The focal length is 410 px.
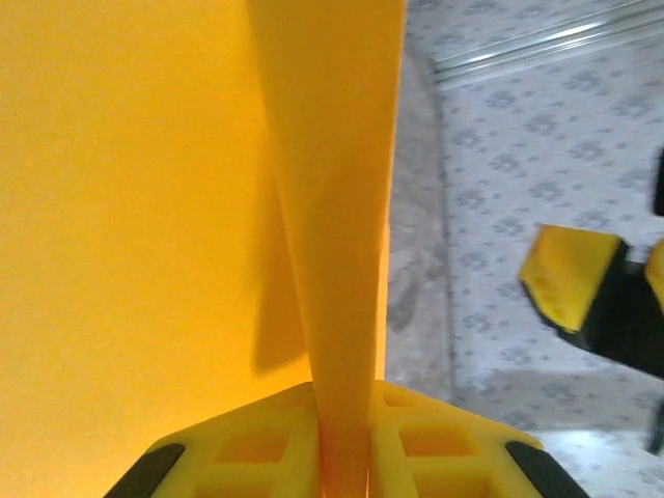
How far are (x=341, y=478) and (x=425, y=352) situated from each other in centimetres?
56.0

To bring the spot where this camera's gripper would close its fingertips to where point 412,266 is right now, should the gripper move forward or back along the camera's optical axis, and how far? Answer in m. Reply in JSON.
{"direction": "forward", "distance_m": 0.480}

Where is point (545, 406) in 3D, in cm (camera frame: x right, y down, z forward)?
(34.8, 26.2, 67.5)

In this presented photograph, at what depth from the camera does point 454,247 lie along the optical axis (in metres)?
0.757

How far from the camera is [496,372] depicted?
717mm

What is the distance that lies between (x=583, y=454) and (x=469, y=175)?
0.499 meters

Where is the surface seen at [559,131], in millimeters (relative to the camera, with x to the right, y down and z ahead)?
(370, -197, 671)

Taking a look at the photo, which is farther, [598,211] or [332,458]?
[598,211]

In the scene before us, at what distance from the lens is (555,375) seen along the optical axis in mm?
667

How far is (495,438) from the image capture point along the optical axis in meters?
0.063

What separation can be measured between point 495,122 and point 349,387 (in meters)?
0.759

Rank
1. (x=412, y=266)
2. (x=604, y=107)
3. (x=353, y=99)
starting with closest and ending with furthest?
(x=353, y=99), (x=412, y=266), (x=604, y=107)

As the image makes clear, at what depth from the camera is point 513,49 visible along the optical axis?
26.83 inches

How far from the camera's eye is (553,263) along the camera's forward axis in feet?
0.657

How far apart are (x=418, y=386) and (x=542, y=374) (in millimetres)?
252

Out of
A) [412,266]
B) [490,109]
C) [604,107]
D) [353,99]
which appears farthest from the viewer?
[490,109]

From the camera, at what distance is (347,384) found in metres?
0.064

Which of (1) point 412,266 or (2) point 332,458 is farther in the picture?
(1) point 412,266

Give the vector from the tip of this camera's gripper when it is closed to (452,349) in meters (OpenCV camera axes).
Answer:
(0.205, 0.142, 0.631)

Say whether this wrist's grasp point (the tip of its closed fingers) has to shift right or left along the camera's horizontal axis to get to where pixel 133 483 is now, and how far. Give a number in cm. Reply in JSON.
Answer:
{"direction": "left", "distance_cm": 2.9}

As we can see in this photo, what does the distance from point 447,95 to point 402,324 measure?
1.540 feet

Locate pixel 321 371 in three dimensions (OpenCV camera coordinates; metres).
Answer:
(-0.002, 0.019, 0.063)

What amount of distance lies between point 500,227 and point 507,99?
227 millimetres

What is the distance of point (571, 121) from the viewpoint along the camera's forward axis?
66.2cm

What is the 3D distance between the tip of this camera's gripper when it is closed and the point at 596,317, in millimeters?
188

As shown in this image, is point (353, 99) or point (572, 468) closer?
point (353, 99)

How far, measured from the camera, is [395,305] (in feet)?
1.706
